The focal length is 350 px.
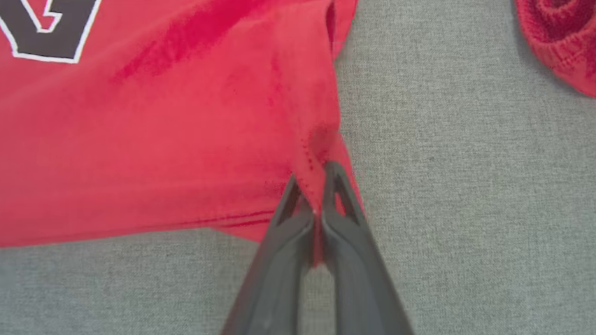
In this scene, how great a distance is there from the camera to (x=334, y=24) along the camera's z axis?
17.9 centimetres

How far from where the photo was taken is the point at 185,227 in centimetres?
17.1

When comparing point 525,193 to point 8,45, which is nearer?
point 525,193

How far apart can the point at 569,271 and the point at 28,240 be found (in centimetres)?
26.4

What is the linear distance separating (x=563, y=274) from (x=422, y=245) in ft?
0.239

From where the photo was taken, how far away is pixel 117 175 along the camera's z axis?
174mm

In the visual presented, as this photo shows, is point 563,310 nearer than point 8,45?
Yes

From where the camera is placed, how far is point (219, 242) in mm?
168

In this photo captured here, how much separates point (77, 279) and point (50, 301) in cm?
1.6

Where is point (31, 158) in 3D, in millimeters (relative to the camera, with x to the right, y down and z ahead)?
(-130, -5, 177)

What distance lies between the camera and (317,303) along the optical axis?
15.2cm

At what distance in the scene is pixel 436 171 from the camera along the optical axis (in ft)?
0.543

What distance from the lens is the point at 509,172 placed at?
165 mm

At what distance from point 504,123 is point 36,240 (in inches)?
9.46

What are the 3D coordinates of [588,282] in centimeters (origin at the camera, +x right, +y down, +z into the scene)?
(14.5, 5.8, 15.5)

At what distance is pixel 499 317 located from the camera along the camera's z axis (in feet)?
0.505

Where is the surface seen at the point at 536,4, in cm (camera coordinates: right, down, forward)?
(13.1, -9.0, 17.3)

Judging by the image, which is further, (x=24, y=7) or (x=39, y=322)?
(x=24, y=7)

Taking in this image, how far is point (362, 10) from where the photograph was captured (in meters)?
0.187

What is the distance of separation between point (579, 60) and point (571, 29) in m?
0.016

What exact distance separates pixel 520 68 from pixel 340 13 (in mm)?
104
